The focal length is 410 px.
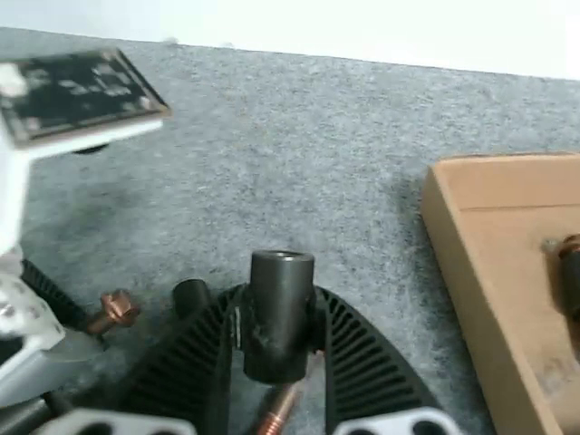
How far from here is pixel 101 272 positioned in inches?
9.02

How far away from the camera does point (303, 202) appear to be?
0.877ft

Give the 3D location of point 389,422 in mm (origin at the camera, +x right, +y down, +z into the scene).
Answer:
(16, 37, 75)

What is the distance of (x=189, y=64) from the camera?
1.298ft

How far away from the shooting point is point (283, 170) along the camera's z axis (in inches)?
11.40

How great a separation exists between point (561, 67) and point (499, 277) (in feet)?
0.845

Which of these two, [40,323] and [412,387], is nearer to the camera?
[412,387]

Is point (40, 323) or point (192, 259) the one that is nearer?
point (40, 323)

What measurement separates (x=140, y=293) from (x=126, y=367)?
41mm

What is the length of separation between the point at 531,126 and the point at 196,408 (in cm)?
33.8

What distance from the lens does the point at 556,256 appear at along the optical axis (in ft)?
0.772

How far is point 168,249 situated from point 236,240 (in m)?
0.040

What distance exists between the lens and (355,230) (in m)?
0.251

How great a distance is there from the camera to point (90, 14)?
0.423 metres

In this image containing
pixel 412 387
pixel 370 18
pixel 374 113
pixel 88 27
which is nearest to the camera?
pixel 412 387

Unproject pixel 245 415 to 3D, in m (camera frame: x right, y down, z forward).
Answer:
(-0.024, 0.086, 0.178)

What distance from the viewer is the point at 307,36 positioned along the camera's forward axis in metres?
0.396

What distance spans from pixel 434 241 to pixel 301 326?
13.9 centimetres

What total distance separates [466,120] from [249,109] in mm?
177

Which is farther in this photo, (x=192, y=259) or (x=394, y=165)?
(x=394, y=165)

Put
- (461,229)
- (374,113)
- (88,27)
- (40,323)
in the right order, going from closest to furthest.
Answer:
(40,323)
(461,229)
(374,113)
(88,27)

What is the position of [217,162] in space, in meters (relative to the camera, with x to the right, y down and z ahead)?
(-0.060, -0.040, 0.295)

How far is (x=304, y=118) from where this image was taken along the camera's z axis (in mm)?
334
